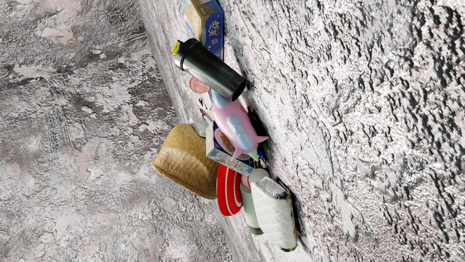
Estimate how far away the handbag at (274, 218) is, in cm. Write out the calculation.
Edge pixels: (267, 177), (282, 250)
Physical span parallel to the image plane ≈ 20.8 cm
Apparent span = √((282 - 267)² + (250 - 177)²) = 75 px
Focal length ≈ 330 px
Depth = focal length · physical span / apparent span = 330 · 20.8 / 75 = 91.5 cm
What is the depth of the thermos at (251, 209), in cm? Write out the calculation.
Edge pixels: (241, 183), (257, 235)
Physical span parallel to the image plane ≈ 19.2 cm
Apparent span = √((257 - 241)² + (235 - 183)²) = 54 px
Depth = focal length · physical span / apparent span = 330 · 19.2 / 54 = 117.3 cm
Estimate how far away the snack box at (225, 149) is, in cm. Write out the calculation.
Edge pixels: (205, 129), (250, 173)
Physical span parallel to the image plane ≈ 18.6 cm
Apparent span = √((250 - 205)² + (173 - 129)²) = 63 px
Depth = focal length · physical span / apparent span = 330 · 18.6 / 63 = 97.4 cm
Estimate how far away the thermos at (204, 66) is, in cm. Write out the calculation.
Edge pixels: (175, 43), (240, 95)
Physical span parallel to the image plane ≈ 22.8 cm
Apparent span = √((240 - 175)² + (95 - 43)²) = 83 px
Depth = focal length · physical span / apparent span = 330 · 22.8 / 83 = 90.7 cm
